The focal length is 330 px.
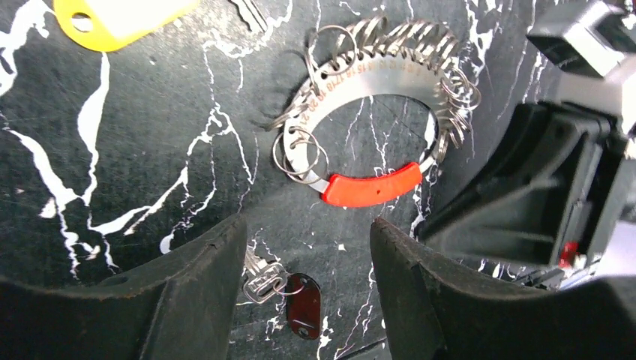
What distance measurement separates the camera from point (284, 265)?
18.7 centimetres

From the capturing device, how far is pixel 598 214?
19.2cm

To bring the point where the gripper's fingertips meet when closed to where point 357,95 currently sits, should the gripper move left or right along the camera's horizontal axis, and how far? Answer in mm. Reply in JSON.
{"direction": "right", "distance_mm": 27}

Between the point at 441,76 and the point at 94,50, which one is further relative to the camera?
the point at 441,76

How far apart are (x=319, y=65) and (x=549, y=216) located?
174mm

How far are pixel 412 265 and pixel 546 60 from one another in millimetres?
298

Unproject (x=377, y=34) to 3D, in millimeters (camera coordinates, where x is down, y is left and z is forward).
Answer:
(-80, -35, 174)

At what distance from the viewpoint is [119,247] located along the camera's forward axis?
0.134 metres

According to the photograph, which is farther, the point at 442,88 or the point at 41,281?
the point at 442,88

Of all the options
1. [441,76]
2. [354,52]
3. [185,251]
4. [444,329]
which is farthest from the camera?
[441,76]

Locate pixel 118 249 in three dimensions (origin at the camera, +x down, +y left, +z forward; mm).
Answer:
(28, 81, 134)

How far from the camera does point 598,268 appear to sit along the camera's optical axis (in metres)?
0.620

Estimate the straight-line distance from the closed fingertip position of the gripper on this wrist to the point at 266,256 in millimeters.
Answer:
43

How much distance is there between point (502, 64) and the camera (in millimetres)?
248

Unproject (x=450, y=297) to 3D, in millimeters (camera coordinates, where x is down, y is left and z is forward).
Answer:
(22, -27, 63)

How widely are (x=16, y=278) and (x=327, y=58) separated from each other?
0.158m

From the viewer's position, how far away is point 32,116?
0.349 feet

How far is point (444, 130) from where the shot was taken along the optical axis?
0.759ft

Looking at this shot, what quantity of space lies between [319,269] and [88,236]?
4.93 inches

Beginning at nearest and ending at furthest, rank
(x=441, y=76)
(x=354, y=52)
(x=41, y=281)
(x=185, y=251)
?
(x=185, y=251) < (x=41, y=281) < (x=354, y=52) < (x=441, y=76)

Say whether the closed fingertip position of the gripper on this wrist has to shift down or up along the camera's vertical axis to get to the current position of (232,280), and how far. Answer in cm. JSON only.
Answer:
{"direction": "down", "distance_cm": 1.9}

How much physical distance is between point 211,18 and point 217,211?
0.083m

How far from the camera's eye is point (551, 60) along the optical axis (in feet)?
0.669

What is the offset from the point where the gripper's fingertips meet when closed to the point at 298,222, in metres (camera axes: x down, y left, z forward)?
(0.004, 0.005, 0.034)

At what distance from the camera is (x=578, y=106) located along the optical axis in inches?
7.93

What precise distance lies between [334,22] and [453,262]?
0.408ft

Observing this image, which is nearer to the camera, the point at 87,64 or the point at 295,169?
the point at 87,64
